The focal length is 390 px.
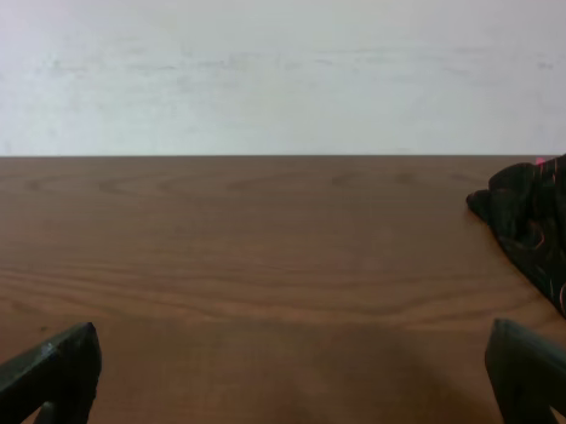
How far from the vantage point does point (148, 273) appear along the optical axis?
0.384 metres

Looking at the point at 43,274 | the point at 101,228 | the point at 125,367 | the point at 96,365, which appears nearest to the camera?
the point at 96,365

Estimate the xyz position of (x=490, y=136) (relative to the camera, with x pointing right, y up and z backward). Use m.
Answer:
(0.301, 0.110, -0.561)

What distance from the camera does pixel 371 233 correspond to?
0.420 meters

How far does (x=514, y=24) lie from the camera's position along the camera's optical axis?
489 mm

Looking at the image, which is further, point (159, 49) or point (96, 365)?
point (159, 49)

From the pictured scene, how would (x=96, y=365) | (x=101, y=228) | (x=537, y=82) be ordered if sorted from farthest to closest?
(x=537, y=82)
(x=101, y=228)
(x=96, y=365)

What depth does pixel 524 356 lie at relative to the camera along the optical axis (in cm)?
8.0

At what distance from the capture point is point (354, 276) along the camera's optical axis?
36.2 cm

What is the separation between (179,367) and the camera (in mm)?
289

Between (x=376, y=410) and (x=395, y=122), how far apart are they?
1.375 ft

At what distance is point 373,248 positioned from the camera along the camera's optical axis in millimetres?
397

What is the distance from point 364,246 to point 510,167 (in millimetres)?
211

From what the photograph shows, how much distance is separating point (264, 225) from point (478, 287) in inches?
8.81

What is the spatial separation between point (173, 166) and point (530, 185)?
475mm

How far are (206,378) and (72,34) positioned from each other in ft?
1.717

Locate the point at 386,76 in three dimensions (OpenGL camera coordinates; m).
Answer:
(0.142, 0.186, -0.537)

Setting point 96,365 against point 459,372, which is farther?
point 459,372

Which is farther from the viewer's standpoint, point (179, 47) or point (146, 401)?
point (179, 47)

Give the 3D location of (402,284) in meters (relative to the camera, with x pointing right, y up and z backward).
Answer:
(0.108, -0.065, -0.351)

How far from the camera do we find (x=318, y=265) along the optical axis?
379 millimetres

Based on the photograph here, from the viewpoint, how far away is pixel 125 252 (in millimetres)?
414

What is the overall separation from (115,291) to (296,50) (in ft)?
1.244
